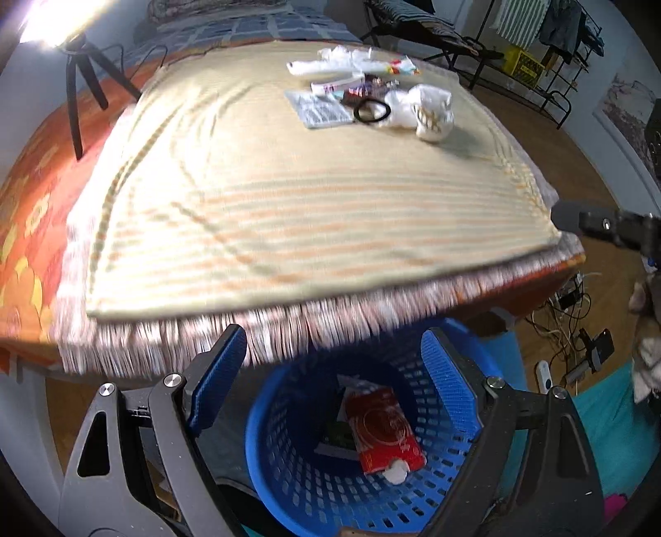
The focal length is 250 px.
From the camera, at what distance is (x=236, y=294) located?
5.90 inches

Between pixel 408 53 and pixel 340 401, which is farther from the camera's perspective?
pixel 408 53

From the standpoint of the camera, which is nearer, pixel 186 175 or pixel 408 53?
pixel 186 175

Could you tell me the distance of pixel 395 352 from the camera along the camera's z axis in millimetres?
330

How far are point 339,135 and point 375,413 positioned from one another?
1.222ft

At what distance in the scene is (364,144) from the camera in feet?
0.76

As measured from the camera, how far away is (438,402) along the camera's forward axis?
0.29 m

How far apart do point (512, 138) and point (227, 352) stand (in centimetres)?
54.6

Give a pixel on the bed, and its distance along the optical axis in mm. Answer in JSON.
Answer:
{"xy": [289, 207], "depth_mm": 184}

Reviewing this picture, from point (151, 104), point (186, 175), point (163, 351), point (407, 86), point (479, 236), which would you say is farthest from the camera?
point (407, 86)

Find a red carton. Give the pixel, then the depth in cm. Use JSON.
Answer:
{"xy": [384, 430], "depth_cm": 30.1}

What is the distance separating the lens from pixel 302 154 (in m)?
0.21

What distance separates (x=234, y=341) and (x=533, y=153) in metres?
1.74

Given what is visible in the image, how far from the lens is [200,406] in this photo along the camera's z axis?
6.2cm

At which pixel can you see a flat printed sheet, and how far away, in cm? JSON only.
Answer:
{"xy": [318, 108], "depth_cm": 24.9}

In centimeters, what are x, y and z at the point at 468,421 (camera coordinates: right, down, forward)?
(4.4, 5.1, 6.1)

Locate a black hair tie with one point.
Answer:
(372, 110)

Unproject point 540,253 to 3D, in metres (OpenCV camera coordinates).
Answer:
(0.245, -0.008, 0.222)

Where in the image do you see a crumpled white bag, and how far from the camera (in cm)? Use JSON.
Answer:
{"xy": [430, 112], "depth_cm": 21.4}

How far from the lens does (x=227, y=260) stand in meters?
0.16

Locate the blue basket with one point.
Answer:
(289, 488)

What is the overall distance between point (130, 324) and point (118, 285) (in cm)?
3.1

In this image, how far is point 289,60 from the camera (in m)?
0.31
